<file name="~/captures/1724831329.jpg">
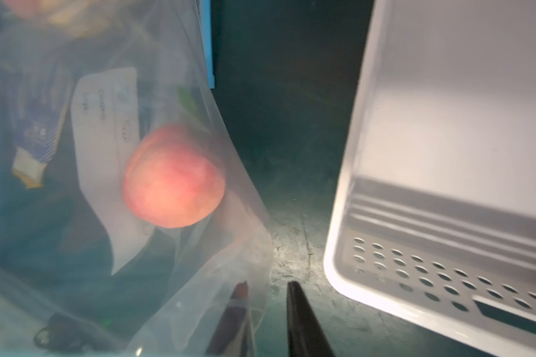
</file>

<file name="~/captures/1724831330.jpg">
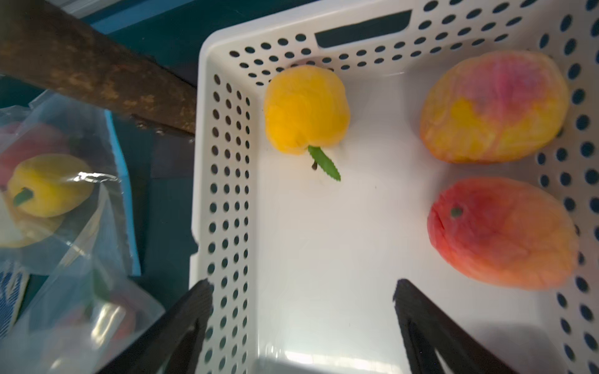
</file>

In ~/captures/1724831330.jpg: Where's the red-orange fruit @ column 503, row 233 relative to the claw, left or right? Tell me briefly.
Looks like right.
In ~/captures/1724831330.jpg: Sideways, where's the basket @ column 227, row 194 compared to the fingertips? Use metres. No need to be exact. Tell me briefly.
Probably 0.07 meters left.
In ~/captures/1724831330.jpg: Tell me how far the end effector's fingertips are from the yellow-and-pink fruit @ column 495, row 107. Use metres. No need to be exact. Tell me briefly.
0.15 meters, roughly.
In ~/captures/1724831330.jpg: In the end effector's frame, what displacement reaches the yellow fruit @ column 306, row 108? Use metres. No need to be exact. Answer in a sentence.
That's 0.00 meters right, 0.06 meters up and 0.11 meters forward.
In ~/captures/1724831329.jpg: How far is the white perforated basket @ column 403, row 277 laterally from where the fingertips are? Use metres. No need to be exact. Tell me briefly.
Roughly 0.09 meters right.
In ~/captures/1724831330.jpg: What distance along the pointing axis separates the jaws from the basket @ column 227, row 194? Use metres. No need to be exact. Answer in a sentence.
The basket @ column 227, row 194 is 0.10 meters ahead.
